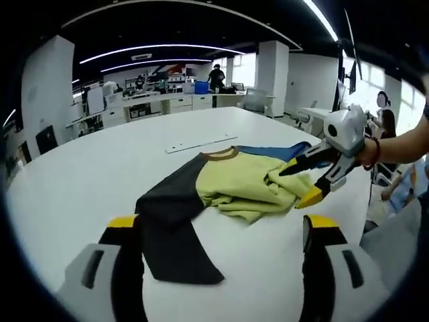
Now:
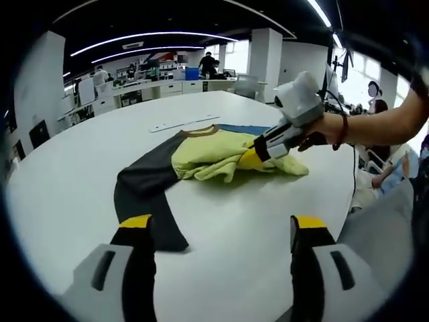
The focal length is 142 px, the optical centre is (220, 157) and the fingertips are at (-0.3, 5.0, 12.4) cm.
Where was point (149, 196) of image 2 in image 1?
[175, 226]
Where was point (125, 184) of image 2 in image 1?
[146, 212]
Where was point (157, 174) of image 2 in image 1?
[181, 202]
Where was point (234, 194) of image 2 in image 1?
[263, 224]
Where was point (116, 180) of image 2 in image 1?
[136, 207]
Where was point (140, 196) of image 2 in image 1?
[165, 227]
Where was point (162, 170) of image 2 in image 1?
[187, 198]
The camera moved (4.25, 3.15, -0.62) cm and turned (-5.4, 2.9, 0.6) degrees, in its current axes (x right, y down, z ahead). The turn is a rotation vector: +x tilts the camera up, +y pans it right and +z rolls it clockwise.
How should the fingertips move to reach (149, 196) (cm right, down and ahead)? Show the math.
Same point in image 1: (175, 226)
Lens distortion: too large to triangulate
Depth by eye ≈ 23.0 cm
Right of the camera ≈ -13.2 cm
Down from the camera ≈ 7.1 cm
Offset = (right, down, depth) − fingertips = (-13.2, 7.1, 23.0) − (-0.3, 5.0, 12.4) = (-12.9, 2.1, 10.6) cm
Is that point where the fingertips would close? no
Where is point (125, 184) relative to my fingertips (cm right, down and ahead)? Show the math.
Same point in image 1: (146, 212)
Lens distortion: too large to triangulate
Depth by eye ≈ 23.9 cm
Right of the camera ≈ -19.8 cm
Down from the camera ≈ 5.5 cm
Offset = (right, down, depth) − fingertips = (-19.8, 5.5, 23.9) − (-0.3, 5.0, 12.4) = (-19.5, 0.5, 11.5) cm
Is that point where the fingertips would close? no
